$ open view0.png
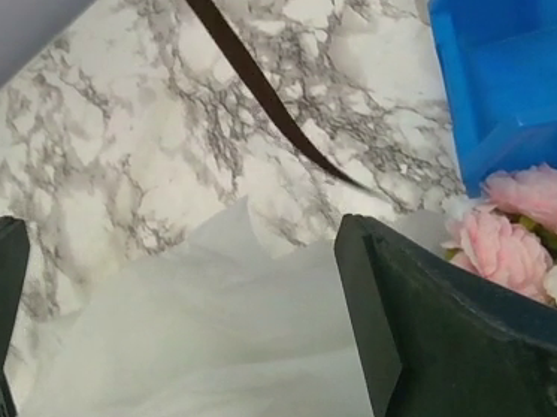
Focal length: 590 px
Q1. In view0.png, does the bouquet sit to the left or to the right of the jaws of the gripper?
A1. Right

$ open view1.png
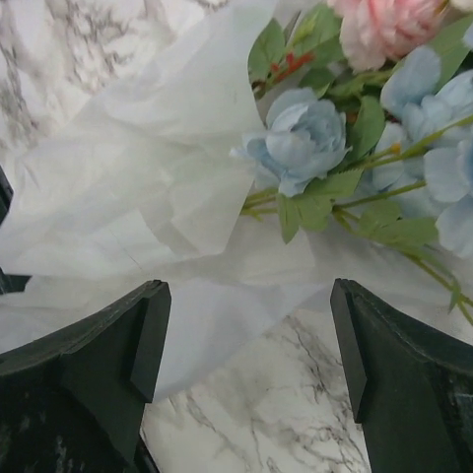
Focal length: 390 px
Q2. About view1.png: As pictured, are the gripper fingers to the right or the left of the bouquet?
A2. Left

